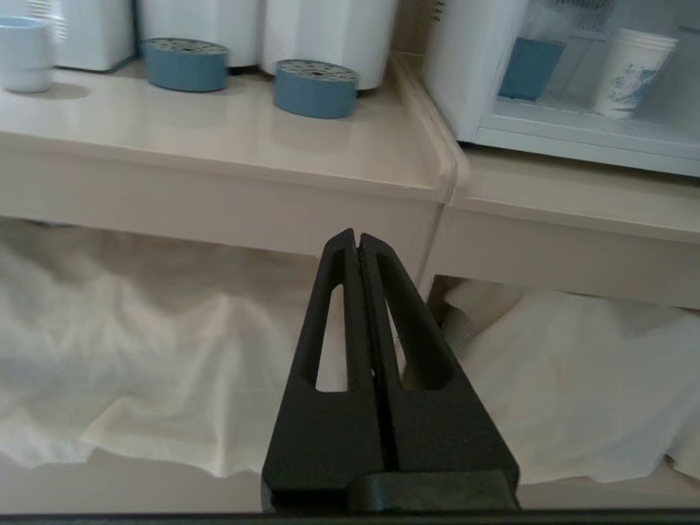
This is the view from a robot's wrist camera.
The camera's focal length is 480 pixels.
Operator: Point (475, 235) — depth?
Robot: Approximately 0.540 m.
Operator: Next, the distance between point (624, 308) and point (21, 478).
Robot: Approximately 1.060 m.
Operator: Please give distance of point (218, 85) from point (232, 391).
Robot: Approximately 0.472 m.
